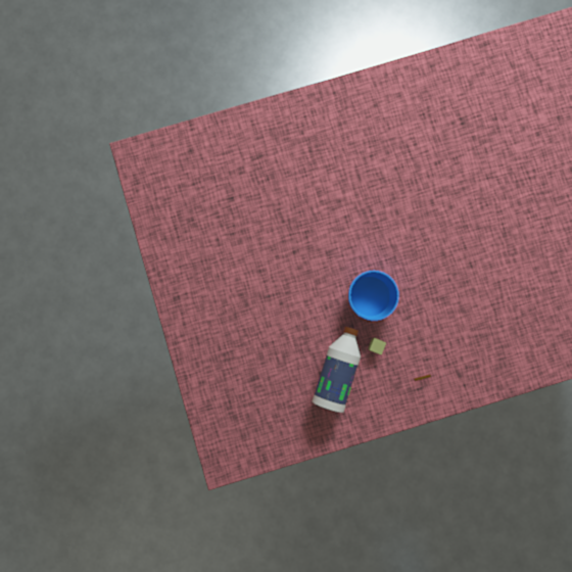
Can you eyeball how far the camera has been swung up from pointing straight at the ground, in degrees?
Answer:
4
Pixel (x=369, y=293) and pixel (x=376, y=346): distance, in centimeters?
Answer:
12
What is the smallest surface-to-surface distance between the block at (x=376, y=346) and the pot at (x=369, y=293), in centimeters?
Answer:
4
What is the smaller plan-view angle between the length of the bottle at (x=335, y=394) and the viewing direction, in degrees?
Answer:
19
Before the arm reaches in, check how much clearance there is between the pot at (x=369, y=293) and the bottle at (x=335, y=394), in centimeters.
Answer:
3
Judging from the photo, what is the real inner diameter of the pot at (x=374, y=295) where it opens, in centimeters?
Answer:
10
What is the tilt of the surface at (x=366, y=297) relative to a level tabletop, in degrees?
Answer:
0
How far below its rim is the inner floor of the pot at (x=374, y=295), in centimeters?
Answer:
5
